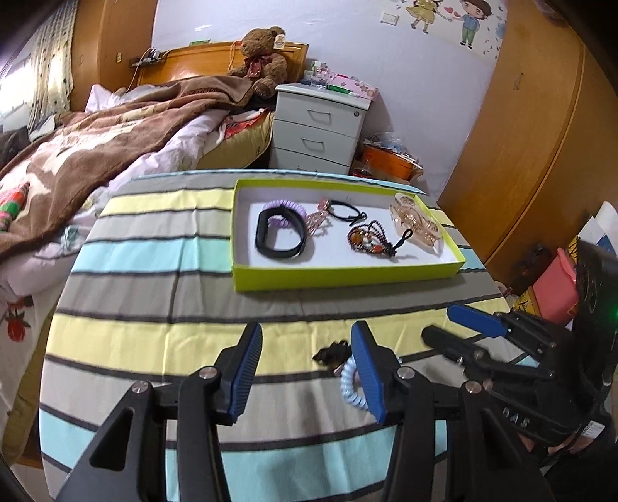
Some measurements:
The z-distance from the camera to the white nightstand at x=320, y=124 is 89 cm.
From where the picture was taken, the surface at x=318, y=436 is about 14 cm away.
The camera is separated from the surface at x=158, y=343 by 16 cm.
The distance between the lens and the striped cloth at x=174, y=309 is 18 cm.
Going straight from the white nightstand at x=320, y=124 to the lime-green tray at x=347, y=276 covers 91 cm.
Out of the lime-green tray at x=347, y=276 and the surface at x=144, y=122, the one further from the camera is the surface at x=144, y=122.
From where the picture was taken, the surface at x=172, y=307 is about 19 cm away.
